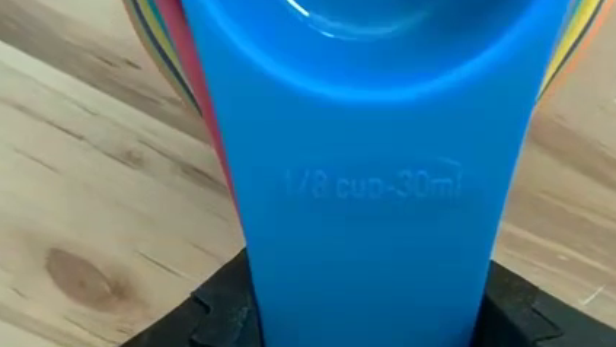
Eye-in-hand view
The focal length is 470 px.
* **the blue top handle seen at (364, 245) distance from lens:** 73 mm
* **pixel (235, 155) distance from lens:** 69 mm
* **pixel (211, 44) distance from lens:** 63 mm
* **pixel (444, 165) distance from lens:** 68 mm
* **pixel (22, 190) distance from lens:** 157 mm
